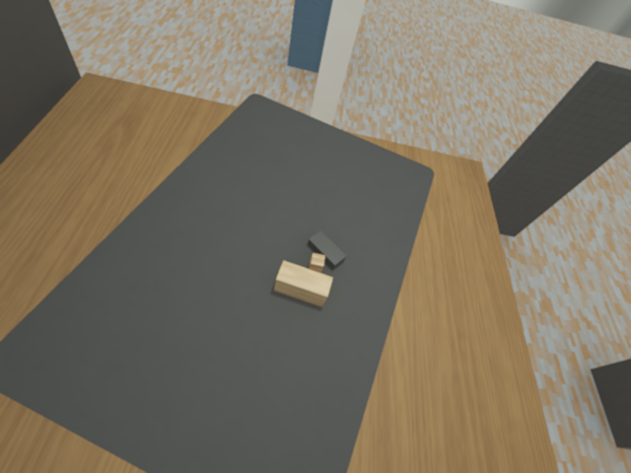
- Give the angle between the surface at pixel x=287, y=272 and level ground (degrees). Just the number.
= 0
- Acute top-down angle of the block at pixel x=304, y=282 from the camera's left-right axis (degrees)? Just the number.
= 16
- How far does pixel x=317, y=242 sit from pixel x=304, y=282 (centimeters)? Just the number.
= 8.3
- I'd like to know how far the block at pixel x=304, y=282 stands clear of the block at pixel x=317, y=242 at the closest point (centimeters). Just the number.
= 3.1
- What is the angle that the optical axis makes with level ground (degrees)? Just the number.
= 55
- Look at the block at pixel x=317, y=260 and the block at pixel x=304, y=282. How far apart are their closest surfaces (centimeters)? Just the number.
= 1.7
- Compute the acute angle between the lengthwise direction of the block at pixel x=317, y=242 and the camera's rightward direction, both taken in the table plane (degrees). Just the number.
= 47
